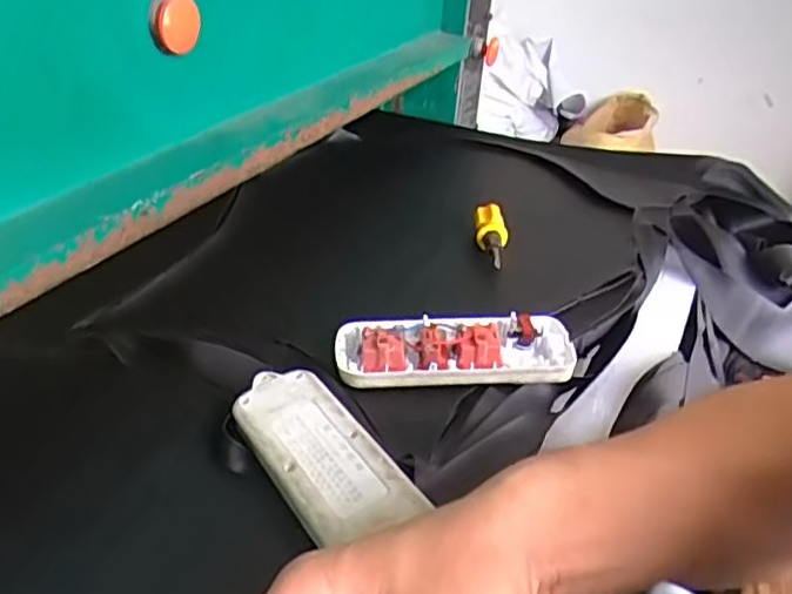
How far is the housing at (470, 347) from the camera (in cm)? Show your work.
Edge pixels: (333, 354), (574, 347)
Real size across the line of sight ≈ 16.4 cm
Apparent size = √((574 − 333)² + (354 − 347)²) = 241 px
Focal length ≈ 700 px
Depth = focal length × real size ÷ apparent size = 700 × 16.4 ÷ 241 = 47.6 cm
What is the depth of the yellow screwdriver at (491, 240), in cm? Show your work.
Edge pixels: (495, 203), (495, 269)
Real size across the line of sight ≈ 5.9 cm
Apparent size = 269 − 203 = 66 px
Depth = focal length × real size ÷ apparent size = 700 × 5.9 ÷ 66 = 62.6 cm
